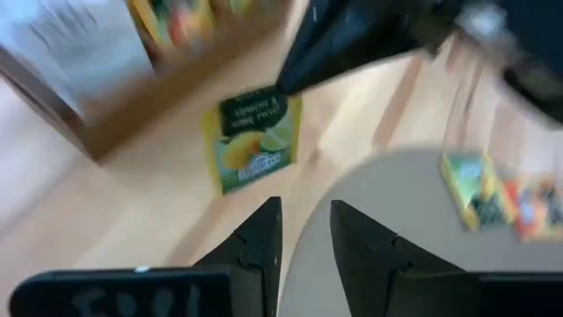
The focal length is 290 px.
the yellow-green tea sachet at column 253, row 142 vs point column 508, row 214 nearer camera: yellow-green tea sachet at column 253, row 142
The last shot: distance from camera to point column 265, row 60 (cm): 29.9
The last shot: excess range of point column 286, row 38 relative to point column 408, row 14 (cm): 21.2
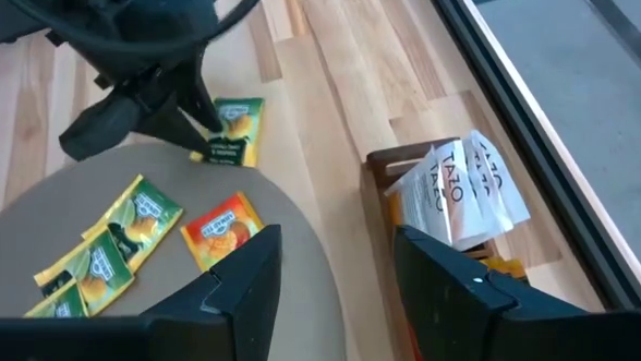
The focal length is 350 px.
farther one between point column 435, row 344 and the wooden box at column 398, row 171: wooden box at column 398, row 171
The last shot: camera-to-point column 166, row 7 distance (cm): 24.2
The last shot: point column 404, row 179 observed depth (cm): 26.6
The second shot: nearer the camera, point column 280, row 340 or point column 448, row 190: point column 448, row 190
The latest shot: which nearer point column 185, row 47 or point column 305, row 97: point column 185, row 47
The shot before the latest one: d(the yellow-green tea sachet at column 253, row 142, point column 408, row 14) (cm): 9.9
